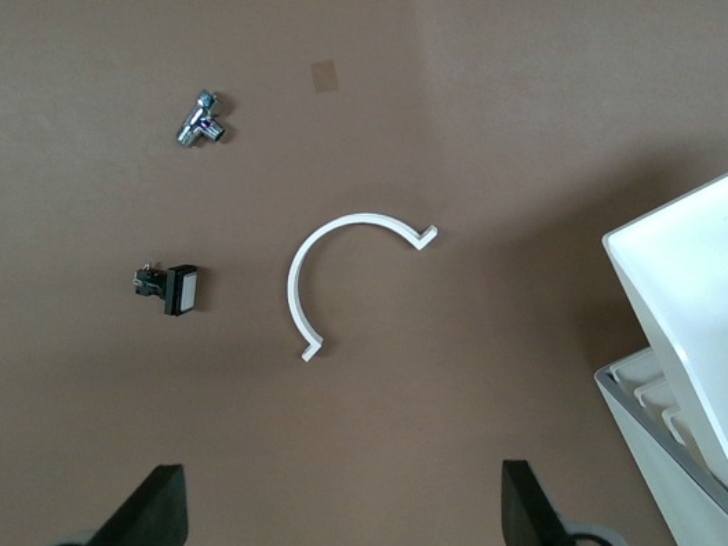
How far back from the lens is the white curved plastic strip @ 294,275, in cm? 57.0 cm
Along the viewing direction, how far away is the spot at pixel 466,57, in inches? 21.0 in
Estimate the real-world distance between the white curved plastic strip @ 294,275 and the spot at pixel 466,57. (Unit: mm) 284 mm
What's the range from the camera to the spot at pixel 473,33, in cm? 52.7 cm
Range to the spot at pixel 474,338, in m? 0.589 m
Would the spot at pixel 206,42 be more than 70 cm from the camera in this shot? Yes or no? no
